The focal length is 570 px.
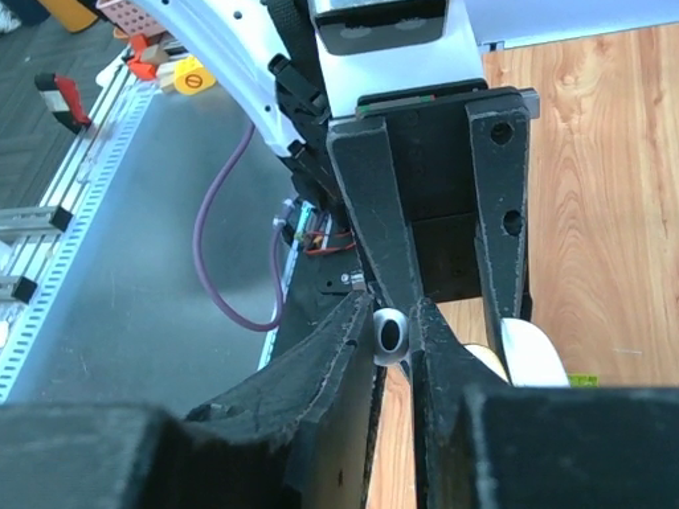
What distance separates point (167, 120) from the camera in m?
0.882

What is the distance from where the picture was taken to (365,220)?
0.205 metres

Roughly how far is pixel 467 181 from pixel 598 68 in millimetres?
491

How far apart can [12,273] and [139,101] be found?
1.031 ft

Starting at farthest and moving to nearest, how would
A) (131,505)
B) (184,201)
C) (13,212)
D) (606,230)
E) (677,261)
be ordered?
(13,212) → (184,201) → (606,230) → (677,261) → (131,505)

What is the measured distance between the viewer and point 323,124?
341mm

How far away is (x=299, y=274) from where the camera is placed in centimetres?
62.6

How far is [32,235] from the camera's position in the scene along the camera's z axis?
864 mm

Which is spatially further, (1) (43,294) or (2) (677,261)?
(1) (43,294)

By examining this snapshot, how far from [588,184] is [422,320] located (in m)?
0.483

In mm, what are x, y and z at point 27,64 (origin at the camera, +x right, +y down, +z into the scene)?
(-1617, -1002, 3159)

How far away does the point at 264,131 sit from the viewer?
0.511 metres

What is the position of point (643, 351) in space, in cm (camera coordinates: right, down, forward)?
(25.0, 8.0, 44.1)

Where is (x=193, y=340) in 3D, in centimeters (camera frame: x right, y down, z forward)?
(-15.5, 9.3, 64.6)

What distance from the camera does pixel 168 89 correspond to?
91.6 centimetres

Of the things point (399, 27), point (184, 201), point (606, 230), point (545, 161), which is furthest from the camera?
point (184, 201)

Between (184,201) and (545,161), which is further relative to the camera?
(184,201)

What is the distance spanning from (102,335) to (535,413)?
739mm

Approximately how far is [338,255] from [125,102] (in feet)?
1.778

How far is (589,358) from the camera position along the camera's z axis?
0.457m

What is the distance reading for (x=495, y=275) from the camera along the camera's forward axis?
198 mm

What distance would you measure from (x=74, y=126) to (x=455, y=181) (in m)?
0.900

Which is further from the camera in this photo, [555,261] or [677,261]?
[555,261]
